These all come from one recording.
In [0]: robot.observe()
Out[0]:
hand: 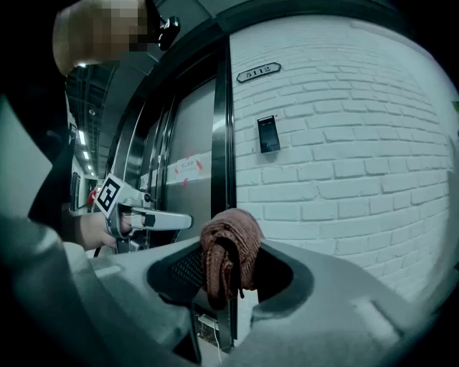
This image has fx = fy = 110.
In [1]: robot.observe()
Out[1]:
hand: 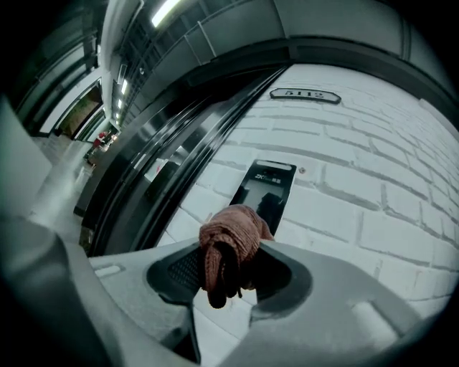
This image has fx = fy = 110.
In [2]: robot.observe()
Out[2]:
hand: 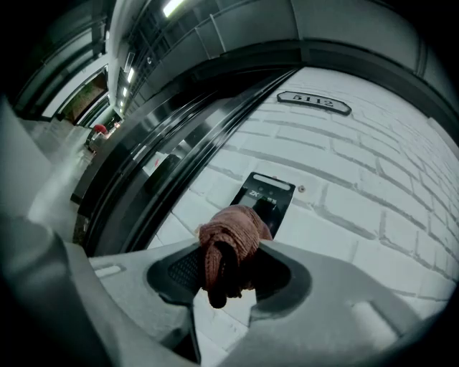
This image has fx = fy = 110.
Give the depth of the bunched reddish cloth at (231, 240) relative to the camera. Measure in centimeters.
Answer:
~7.3 cm
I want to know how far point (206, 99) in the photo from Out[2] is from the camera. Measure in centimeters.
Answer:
~107.0 cm
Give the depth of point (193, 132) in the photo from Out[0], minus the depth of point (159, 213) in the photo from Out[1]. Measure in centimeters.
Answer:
72.2 cm
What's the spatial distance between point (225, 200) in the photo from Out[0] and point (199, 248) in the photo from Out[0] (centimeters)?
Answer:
~33.1 cm
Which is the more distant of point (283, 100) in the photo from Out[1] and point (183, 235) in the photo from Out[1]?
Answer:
Point (283, 100) in the photo from Out[1]
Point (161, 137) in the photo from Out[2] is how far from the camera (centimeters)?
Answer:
~87.1 cm
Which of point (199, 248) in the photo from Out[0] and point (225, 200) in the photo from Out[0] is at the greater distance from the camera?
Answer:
Point (225, 200) in the photo from Out[0]
